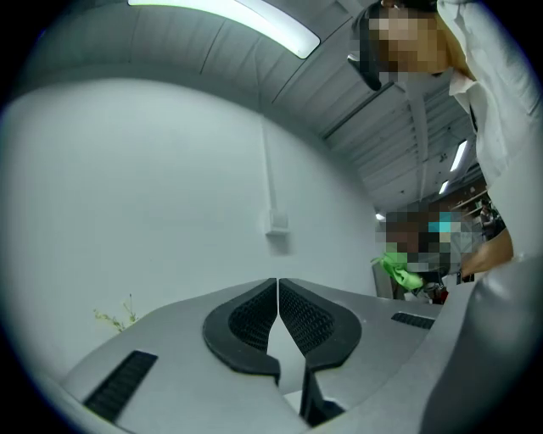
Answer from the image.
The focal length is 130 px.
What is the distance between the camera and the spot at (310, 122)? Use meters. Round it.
About 1.24 meters.

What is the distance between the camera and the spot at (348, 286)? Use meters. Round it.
About 0.64 meters.

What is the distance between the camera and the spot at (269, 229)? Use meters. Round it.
About 0.45 meters.

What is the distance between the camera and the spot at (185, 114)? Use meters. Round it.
About 0.43 meters.

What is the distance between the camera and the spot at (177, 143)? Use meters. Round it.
About 0.38 meters.

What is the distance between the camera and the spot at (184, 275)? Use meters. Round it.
About 0.27 meters.

